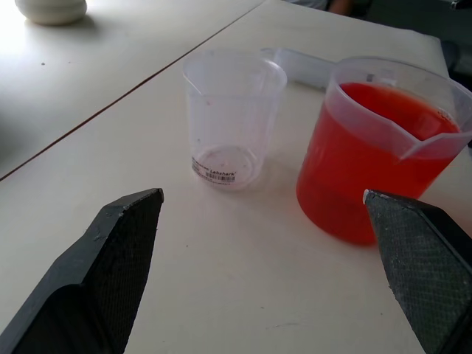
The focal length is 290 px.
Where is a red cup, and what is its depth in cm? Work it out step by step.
Location: (376, 151)
Opposite edges: (313, 132), (441, 172)
Apparent span = sqrt((441 - 313)^2 + (172 - 132)^2) = 134 px
Real span: about 7.6 cm
Depth = focal length * real span / apparent span = 290 * 7.6 / 134 = 16.4 cm
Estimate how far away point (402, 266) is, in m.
0.077
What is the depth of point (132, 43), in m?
0.397
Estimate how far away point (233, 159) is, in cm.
21.2
